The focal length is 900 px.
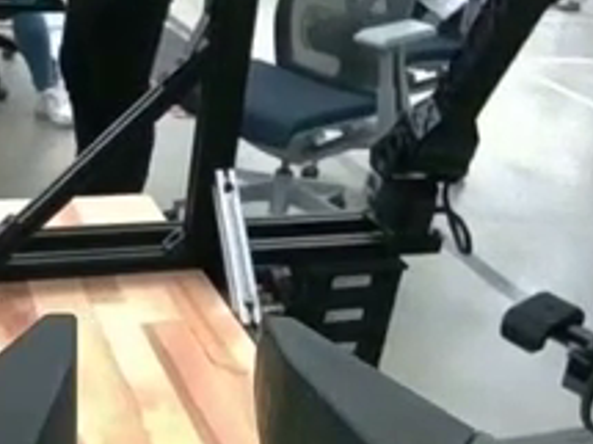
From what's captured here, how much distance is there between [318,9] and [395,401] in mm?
2959

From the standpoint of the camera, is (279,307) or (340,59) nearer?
(279,307)

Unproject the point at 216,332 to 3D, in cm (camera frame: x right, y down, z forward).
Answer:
(-7.6, 10.1, 82.4)

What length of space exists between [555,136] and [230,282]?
3.63 metres

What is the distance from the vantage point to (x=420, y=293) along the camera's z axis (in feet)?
9.05

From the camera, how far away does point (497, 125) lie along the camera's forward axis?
431.9 cm

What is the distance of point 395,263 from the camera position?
3.355ft

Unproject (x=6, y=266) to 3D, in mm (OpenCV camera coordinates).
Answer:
(-280, 43, 835)

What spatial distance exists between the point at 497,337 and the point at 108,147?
195.4 centimetres

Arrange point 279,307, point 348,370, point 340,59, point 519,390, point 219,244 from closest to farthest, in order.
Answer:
point 348,370 < point 219,244 < point 279,307 < point 519,390 < point 340,59

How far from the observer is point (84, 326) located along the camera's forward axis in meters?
0.79

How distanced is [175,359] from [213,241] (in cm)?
16.7

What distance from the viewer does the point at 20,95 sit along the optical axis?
3.68m

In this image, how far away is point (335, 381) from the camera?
0.287 feet

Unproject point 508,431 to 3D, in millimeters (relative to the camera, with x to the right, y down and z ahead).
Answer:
(473, 485, 2228)

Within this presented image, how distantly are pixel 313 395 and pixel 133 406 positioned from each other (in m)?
0.65

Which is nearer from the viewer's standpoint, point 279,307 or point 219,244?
point 219,244

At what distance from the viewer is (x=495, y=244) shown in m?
3.17

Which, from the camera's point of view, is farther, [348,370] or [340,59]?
[340,59]

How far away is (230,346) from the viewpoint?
2.658ft

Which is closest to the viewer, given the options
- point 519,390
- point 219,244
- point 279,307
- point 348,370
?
point 348,370

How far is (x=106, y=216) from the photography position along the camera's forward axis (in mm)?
962

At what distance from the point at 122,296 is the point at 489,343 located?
6.152 feet
